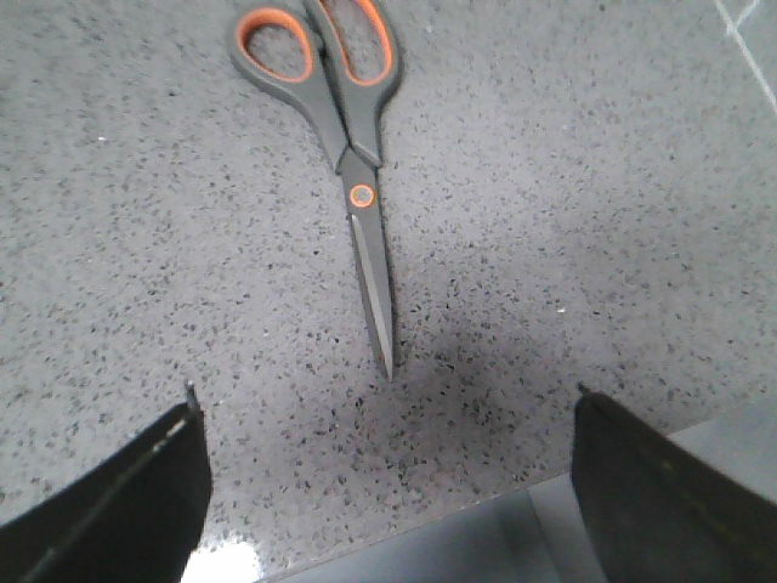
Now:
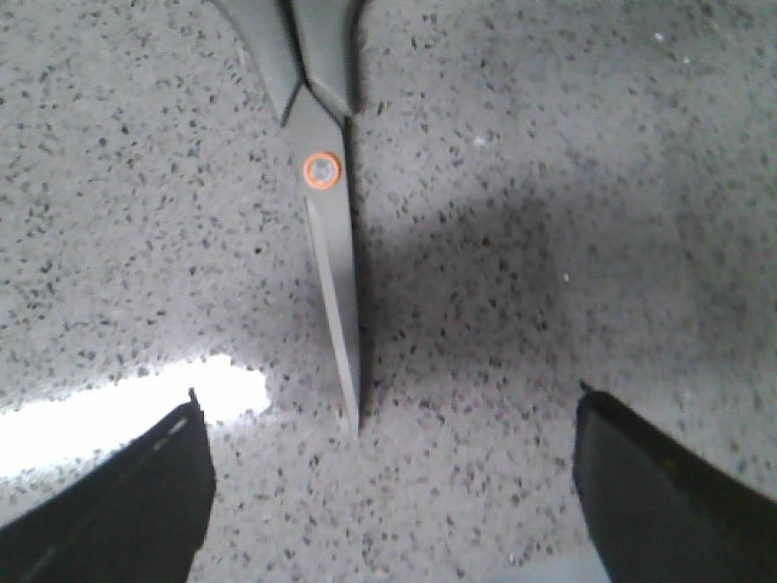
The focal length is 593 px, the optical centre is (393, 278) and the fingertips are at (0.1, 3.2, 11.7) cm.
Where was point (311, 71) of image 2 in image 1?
[354, 139]
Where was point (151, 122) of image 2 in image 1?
[245, 172]
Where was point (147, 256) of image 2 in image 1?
[238, 257]
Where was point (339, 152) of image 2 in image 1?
[373, 186]
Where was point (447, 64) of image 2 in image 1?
[437, 141]
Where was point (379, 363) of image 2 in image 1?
[403, 328]
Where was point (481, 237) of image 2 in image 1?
[468, 242]
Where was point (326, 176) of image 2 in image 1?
[365, 199]
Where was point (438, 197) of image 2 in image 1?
[437, 217]
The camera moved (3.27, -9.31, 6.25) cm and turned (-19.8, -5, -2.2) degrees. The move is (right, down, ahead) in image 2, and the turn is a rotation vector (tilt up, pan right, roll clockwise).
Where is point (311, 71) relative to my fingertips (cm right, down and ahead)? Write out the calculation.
In image 1: (354, 139)
Lens distortion: small
With the camera's turn undone = (354, 139) rotated by (19.8, 5, 2.2) degrees = (415, -107)
Parallax in y = -107 − 71 = -178 px
Pixels from centre = -107 − 278 = -385 px
Depth = (focal length × move down − pixels from centre × move ahead) / parallax = (593 × (-9.31) − (-385) × 6.25) / (-178) = (-5520.83 − (-2406.25)) / (-178) = -3114.58 / (-178) = 17.5 cm
Right of the camera = (x − centre x) × depth / focal length = (311 − 393) × 17.5 / 593 = -2.4 cm
Down from the camera = (y − centre y) × depth / focal length = (71 − 278) × 17.5 / 593 = -6.1 cm
Offset = (right, down, depth) − fingertips = (-2.4, -6.1, 17.5) − (0.1, 3.2, 11.7) = (-2.5, -9.3, 5.8) cm
If I closed now, would that point be between the fingertips? no
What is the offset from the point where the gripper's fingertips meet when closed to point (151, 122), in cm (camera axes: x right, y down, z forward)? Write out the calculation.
In image 1: (245, 172)
Lens distortion: small
With the camera's turn undone = (245, 172) rotated by (19.8, 5, 2.2) degrees = (292, -65)
Parallax in y = -65 − 122 = -187 px
Pixels from centre = -65 − 278 = -343 px
Depth = (focal length × move down − pixels from centre × move ahead) / parallax = (593 × (-9.31) − (-343) × 6.25) / (-187) = (-5520.83 − (-2143.75)) / (-187) = -3377.08 / (-187) = 18.1 cm
Right of the camera = (x − centre x) × depth / focal length = (151 − 393) × 18.1 / 593 = -7.4 cm
Down from the camera = (y − centre y) × depth / focal length = (122 − 278) × 18.1 / 593 = -4.8 cm
Offset = (right, down, depth) − fingertips = (-7.4, -4.8, 18.1) − (0.1, 3.2, 11.7) = (-7.5, -8.0, 6.4) cm
If I closed now, would that point be between the fingertips? no
